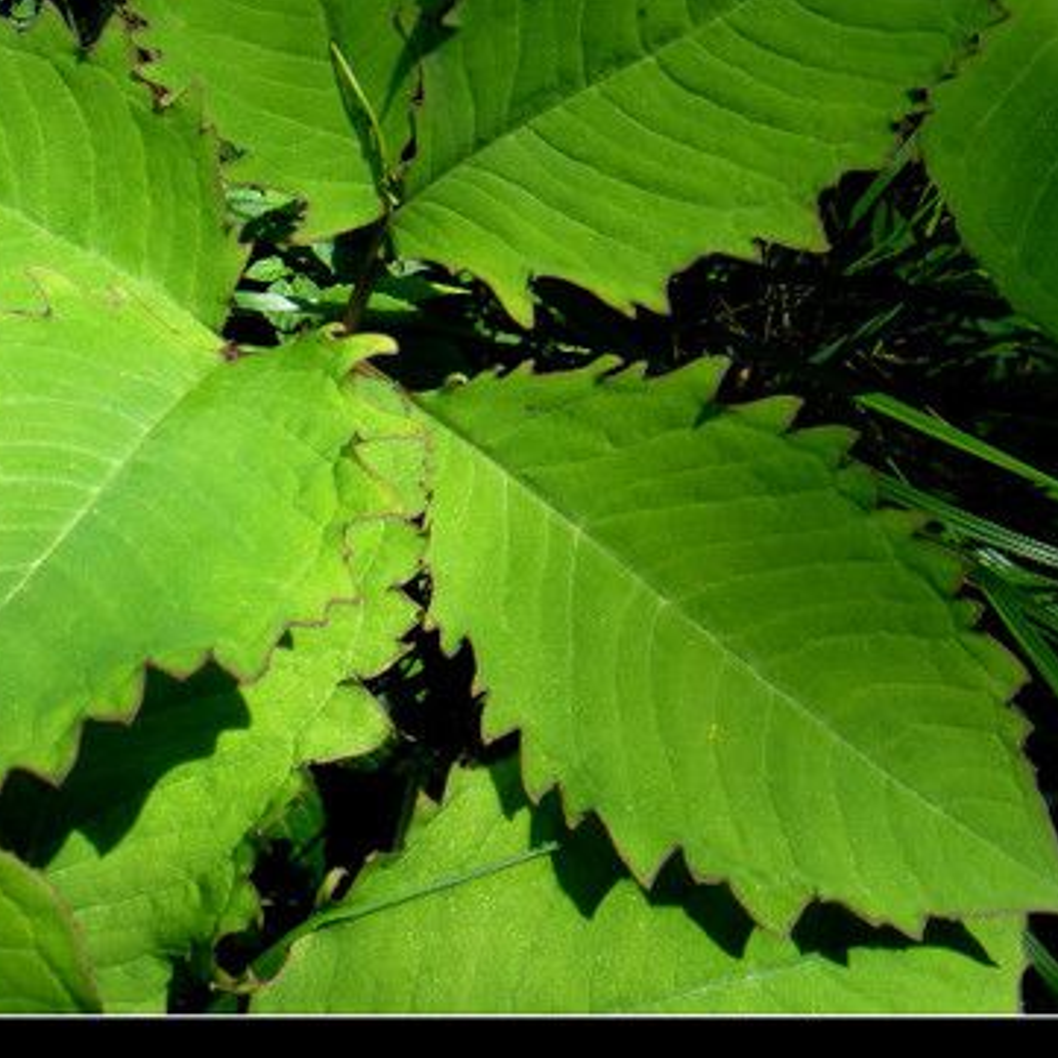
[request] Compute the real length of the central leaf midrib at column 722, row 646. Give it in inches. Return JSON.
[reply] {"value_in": 5.7}
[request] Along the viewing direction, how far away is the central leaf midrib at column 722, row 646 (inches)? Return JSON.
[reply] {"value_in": 15.0}
